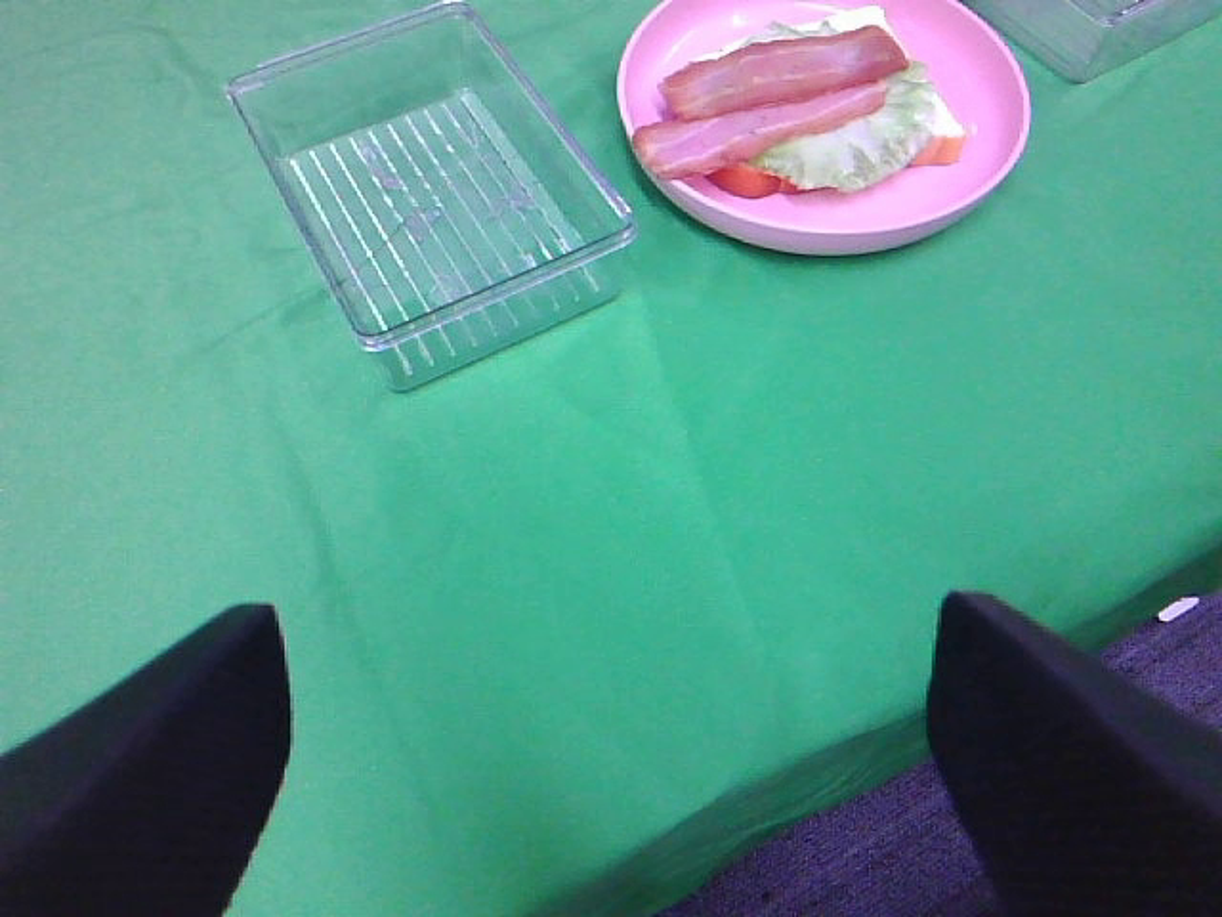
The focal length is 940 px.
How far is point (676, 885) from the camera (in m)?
0.363
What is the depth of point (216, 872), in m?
0.100
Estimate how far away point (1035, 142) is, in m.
0.509
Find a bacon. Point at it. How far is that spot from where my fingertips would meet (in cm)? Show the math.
Where the fingertips would meet: pixel (606, 664), depth ≈ 12.1 cm
Bacon: pixel (787, 67), depth ≈ 49.3 cm
Ahead = object depth − fingertip depth = 49.3 − 12.1 = 37.2 cm
Right of the fingertips ≈ 9.4 cm
Down from the fingertips ≈ -21.3 cm
Total distance = √(ahead² + right² + down²) = √(37.2² + 9.4² + (-21.3)²) = 43.9 cm
